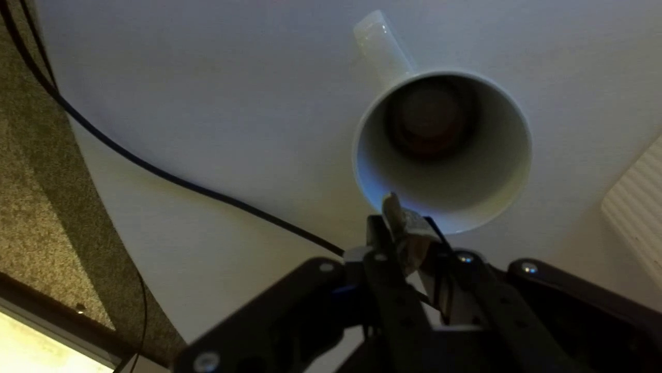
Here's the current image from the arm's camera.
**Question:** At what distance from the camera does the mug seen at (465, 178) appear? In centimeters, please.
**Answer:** Approximately 22.1 centimeters.

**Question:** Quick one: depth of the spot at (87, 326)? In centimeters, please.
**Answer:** Approximately 159.1 centimeters.

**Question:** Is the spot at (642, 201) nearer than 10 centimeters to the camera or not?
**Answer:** No.

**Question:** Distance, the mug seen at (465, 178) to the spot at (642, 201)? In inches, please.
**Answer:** Approximately 4.4 inches.

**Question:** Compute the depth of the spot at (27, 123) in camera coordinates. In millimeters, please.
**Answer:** Approximately 1251 millimeters.

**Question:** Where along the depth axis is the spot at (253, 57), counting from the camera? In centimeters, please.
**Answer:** Approximately 28.2 centimeters.

